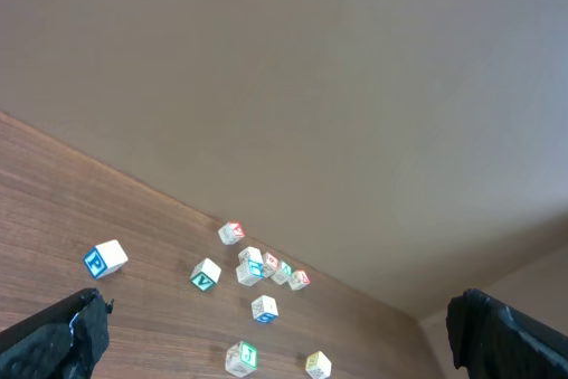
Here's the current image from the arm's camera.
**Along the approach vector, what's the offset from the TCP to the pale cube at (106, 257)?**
25.6 centimeters

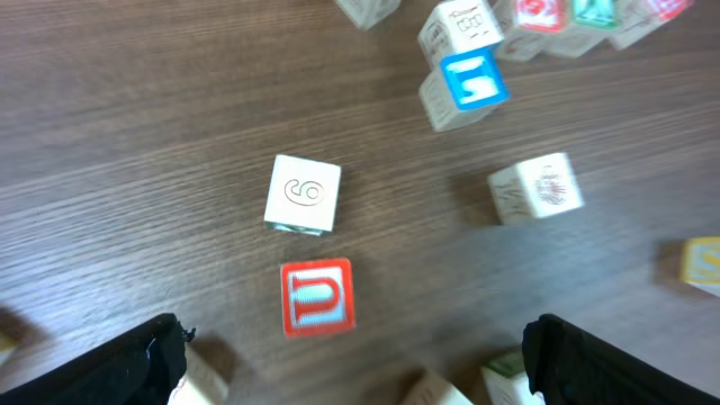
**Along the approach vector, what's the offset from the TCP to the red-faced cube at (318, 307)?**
4.7 centimeters

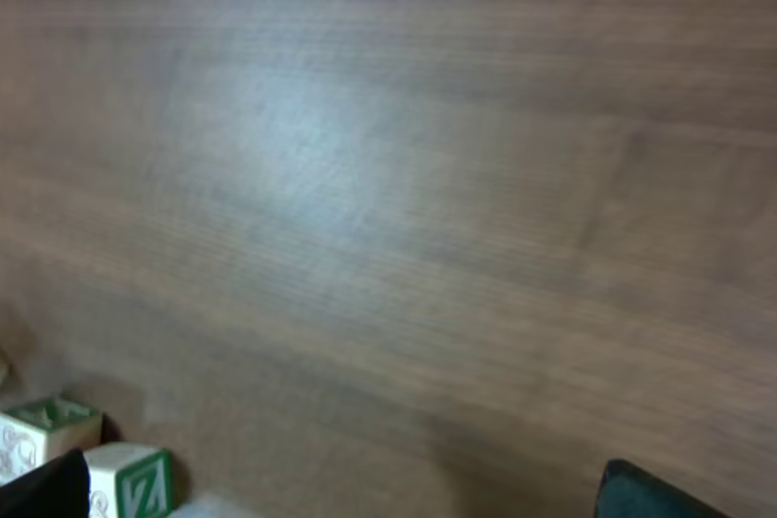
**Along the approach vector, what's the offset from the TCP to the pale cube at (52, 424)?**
10.3 centimeters

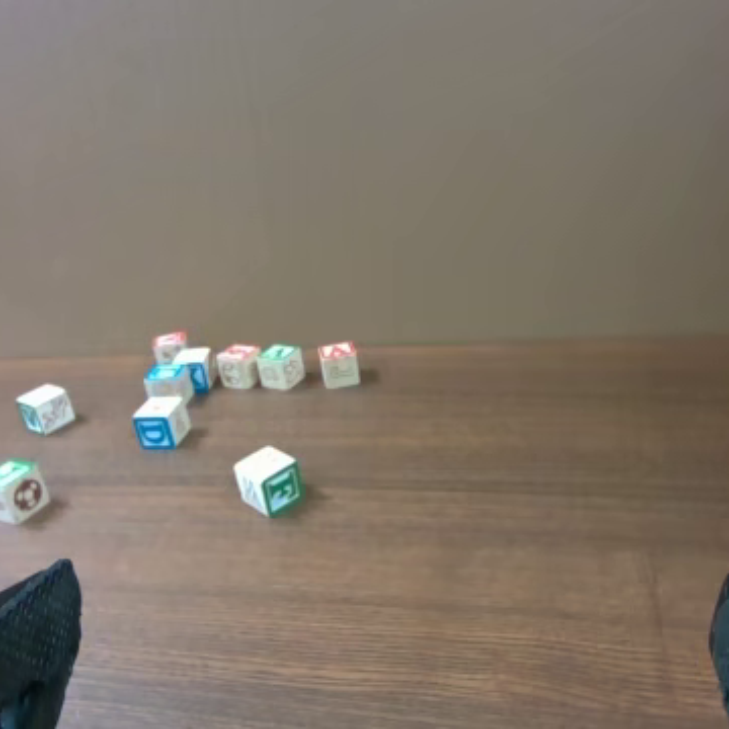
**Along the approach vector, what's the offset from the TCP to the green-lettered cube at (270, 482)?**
27.2 centimeters

